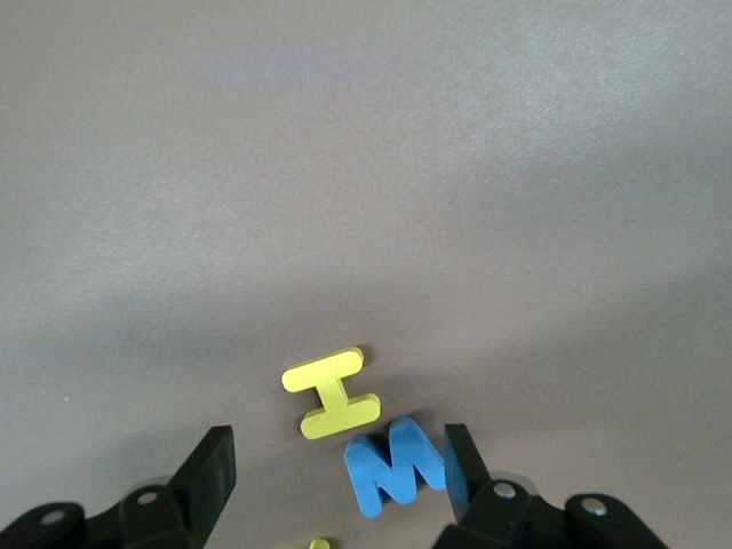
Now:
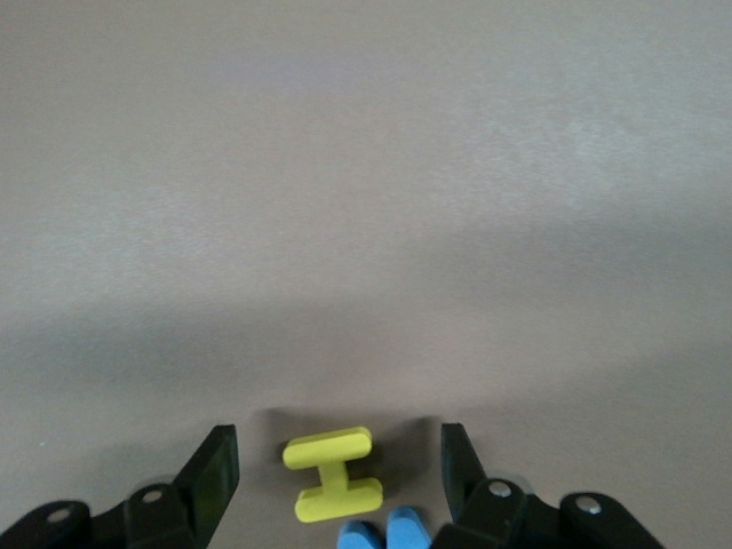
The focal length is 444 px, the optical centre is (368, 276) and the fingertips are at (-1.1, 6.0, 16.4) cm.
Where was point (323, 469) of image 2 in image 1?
[321, 388]
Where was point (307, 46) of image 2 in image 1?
out of view
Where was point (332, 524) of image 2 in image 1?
[337, 441]
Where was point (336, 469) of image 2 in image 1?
[334, 387]
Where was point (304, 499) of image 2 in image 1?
[308, 418]
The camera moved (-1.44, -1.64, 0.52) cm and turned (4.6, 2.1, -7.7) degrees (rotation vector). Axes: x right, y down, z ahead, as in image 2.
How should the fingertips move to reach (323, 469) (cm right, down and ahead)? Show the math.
Match in image 1: (321, 388)
Lens distortion: small
Corrected for the turn = (321, 388) rotated by (-4.6, -2.1, 7.7) degrees = (286, 419)
Parallax in y = 419 - 469 = -50 px
Pixels from centre = 419 - 276 = 143 px
Depth = (focal length * move down - pixels from centre * move ahead) / parallax = (444 * (-1.64) - 143 * 0.52) / (-50) = (-728.16 - 74.36) / (-50) = -802.52 / (-50) = 16.1 cm
Right of the camera = (x - centre x) * depth / focal length = (323 - 368) * 16.1 / 444 = -1.6 cm
Down from the camera = (y - centre y) * depth / focal length = (469 - 276) * 16.1 / 444 = 7.0 cm
Offset = (right, down, depth) - fingertips = (-1.6, 7.0, 16.1) - (-1.1, 6.0, 16.4) = (-0.5, 1.0, -0.3) cm
If I closed now, would that point be between the fingertips? yes
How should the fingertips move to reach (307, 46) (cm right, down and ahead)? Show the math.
Match in image 1: out of view, so can't triangulate
Estimated depth: about 15.7 cm
Right of the camera = (x - centre x) * depth / focal length = (307 - 368) * 15.7 / 444 = -2.2 cm
Down from the camera = (y - centre y) * depth / focal length = (46 - 276) * 15.7 / 444 = -8.1 cm
Offset = (right, down, depth) - fingertips = (-2.2, -8.1, 15.7) - (-1.1, 6.0, 16.4) = (-1.1, -14.1, -0.7) cm
If I closed now, would that point be between the fingertips? no
